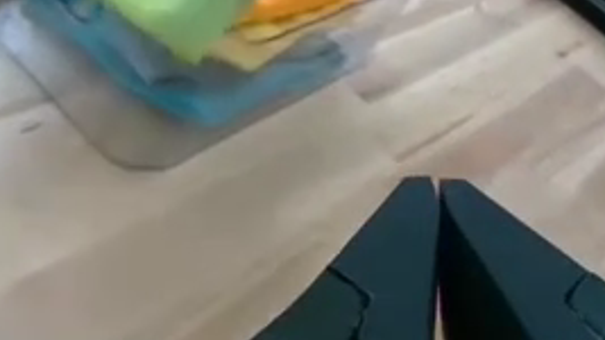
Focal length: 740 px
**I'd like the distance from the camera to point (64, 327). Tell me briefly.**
The estimated depth of point (64, 327) from the camera is 33.1 cm.

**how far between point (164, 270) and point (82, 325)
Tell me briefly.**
The distance of point (164, 270) from point (82, 325) is about 4.5 cm.

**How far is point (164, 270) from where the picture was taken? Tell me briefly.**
The camera is separated from point (164, 270) by 36.4 cm.

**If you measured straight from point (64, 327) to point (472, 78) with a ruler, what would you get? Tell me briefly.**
The actual distance between point (64, 327) and point (472, 78) is close to 35.4 cm.

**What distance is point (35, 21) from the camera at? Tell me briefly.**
Along the camera's viewing axis, point (35, 21) is 43.9 cm out.

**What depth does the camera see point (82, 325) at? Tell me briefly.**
In this image, the depth of point (82, 325) is roughly 33.5 cm.

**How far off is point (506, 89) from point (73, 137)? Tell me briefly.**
Measured point to point, point (73, 137) and point (506, 89) are 33.1 cm apart.

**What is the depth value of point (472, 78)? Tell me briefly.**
The distance from the camera to point (472, 78) is 56.1 cm.

